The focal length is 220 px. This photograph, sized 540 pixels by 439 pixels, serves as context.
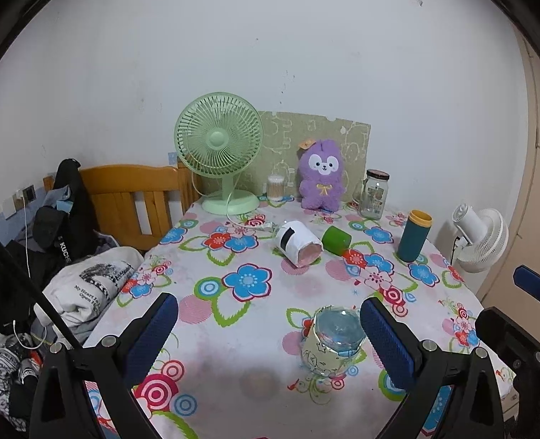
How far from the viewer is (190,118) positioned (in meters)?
0.457

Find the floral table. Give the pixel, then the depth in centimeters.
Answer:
[230, 318], 28.6 centimeters

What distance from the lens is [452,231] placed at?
0.766 metres

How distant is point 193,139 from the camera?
47.5 cm

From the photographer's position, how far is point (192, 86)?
59.7 centimetres

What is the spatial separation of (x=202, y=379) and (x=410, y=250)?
0.459 m

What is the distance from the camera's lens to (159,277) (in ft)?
1.152

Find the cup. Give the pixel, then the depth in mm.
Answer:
(333, 342), 184 mm

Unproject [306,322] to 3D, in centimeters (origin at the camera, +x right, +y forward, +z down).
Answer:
(5.3, 28.6, 14.6)

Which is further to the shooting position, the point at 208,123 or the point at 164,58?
the point at 164,58

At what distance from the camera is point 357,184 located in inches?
28.40

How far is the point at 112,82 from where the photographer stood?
1.837 ft

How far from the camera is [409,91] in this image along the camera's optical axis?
1.841ft

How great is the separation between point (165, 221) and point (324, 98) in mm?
715

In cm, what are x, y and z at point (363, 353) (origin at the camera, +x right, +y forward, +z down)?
(12.4, 23.0, 17.5)

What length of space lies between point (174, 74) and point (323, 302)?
78.8 cm

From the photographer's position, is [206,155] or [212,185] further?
[212,185]

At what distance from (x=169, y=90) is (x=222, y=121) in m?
0.348

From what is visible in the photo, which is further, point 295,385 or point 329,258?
point 329,258
